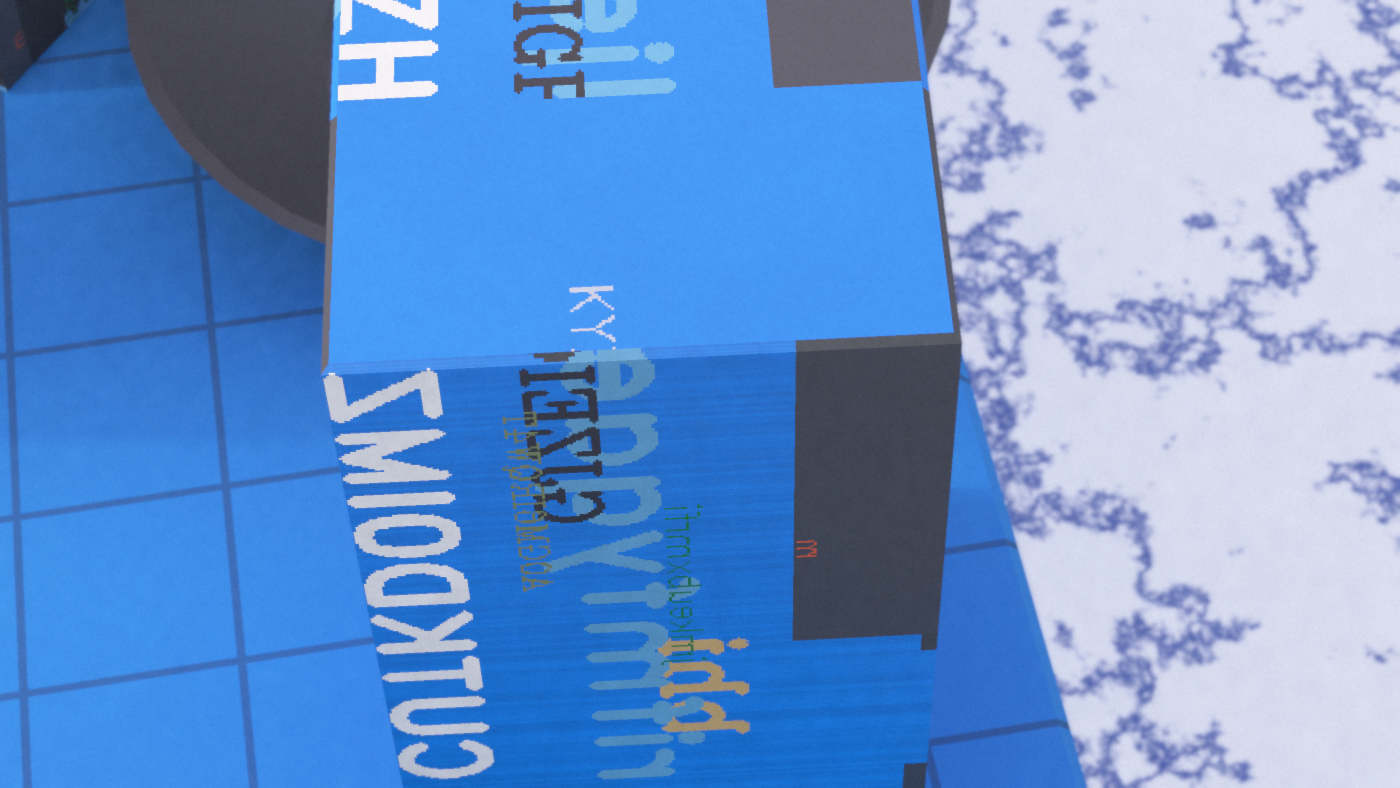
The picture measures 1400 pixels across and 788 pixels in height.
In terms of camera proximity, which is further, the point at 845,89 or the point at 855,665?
the point at 855,665

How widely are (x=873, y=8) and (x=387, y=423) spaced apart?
2.71 inches

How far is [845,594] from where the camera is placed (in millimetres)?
321

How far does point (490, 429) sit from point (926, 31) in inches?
8.87

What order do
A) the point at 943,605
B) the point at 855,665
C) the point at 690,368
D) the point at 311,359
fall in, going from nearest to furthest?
1. the point at 690,368
2. the point at 855,665
3. the point at 943,605
4. the point at 311,359

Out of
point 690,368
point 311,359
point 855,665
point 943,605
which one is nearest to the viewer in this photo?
point 690,368

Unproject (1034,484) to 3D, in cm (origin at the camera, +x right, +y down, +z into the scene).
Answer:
(15.7, 4.3, 139.1)

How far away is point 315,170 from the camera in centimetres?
49.8

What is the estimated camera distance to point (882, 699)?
1.110 ft

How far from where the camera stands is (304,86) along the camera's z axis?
518 mm

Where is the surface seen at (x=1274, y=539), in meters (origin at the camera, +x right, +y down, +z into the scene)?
(0.266, 0.067, 1.370)

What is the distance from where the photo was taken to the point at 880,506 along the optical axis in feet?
1.009

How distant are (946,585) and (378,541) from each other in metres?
0.168

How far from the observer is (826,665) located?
1.089 feet

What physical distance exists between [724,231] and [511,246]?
0.070 feet

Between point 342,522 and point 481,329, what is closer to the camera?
point 481,329

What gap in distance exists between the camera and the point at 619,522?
1.009 ft

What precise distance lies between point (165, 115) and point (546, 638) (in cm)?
19.7

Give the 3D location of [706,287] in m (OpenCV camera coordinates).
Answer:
(0.001, -0.010, 0.290)

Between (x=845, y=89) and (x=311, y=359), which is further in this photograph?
(x=311, y=359)

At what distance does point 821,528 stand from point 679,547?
0.015 metres

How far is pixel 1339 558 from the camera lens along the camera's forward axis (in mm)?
1363

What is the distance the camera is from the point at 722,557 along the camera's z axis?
0.314m
